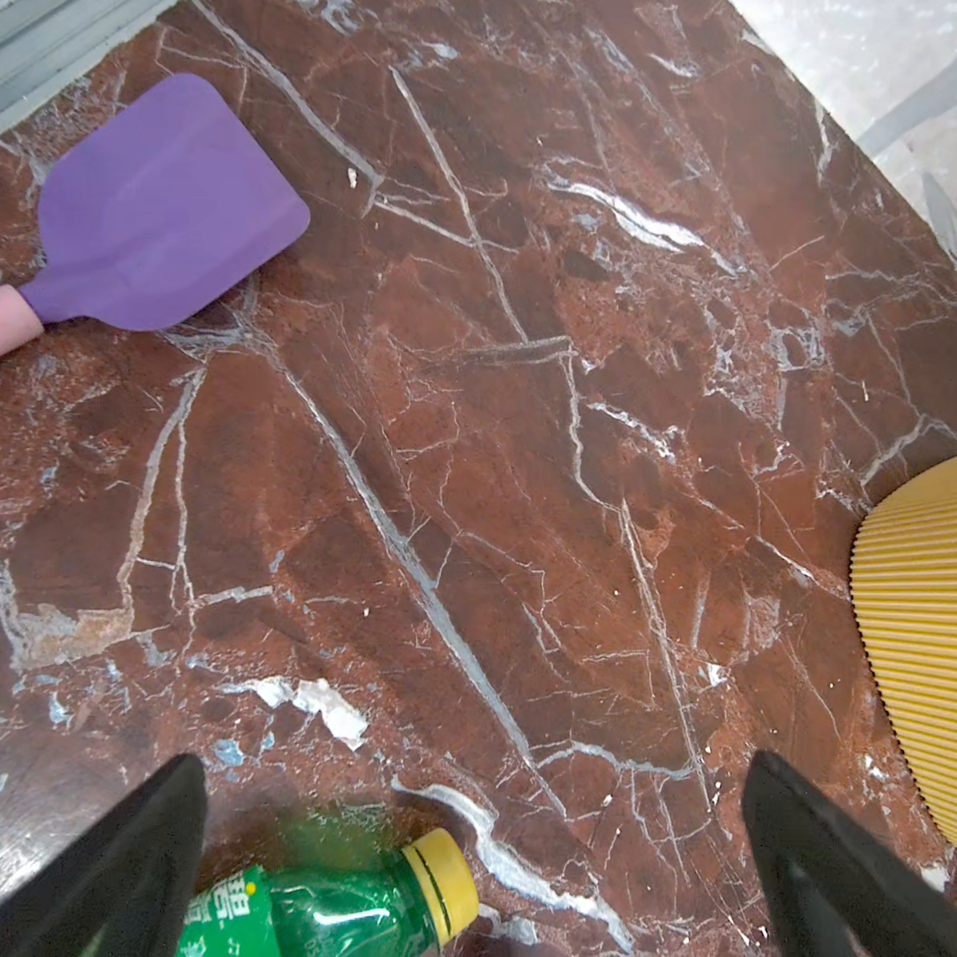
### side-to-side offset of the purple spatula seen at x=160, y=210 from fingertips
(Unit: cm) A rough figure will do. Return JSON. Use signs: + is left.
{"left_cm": 11}

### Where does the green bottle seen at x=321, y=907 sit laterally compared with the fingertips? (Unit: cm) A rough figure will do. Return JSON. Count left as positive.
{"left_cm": 5}

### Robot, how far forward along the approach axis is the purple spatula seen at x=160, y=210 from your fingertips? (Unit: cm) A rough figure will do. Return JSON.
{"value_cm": 16}

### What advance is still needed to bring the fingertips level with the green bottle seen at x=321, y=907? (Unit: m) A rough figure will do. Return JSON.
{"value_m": 0.04}

